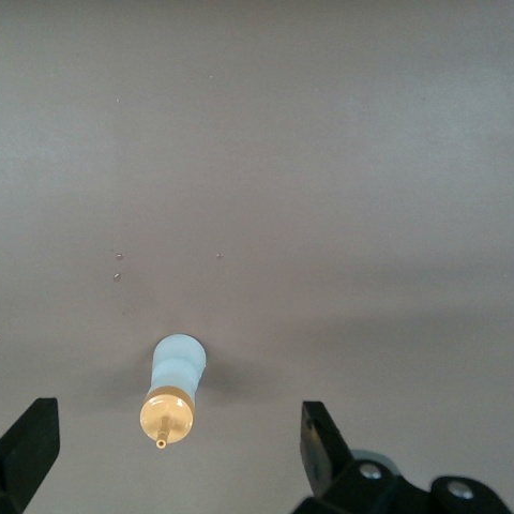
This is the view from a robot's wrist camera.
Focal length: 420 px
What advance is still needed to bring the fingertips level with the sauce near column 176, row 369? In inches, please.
11.7 inches
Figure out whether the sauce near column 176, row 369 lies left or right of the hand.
left
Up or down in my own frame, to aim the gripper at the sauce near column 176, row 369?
down
